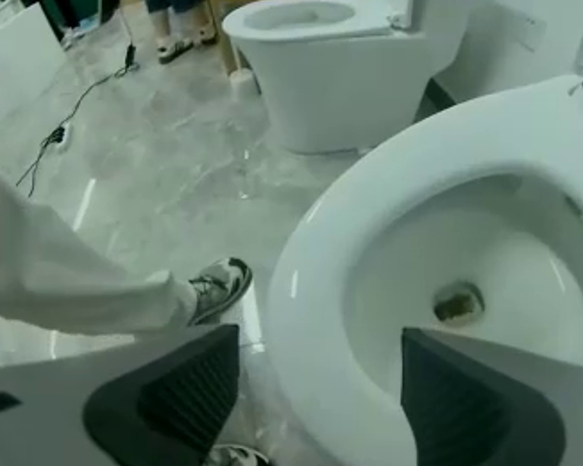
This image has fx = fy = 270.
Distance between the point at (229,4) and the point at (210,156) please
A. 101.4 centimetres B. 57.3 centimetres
B
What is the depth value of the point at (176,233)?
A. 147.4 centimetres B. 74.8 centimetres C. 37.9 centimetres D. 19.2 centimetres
B
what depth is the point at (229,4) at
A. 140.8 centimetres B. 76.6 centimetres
B
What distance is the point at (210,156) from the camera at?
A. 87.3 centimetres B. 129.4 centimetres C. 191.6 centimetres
A
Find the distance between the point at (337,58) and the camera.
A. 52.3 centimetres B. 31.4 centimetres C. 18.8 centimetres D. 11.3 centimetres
A
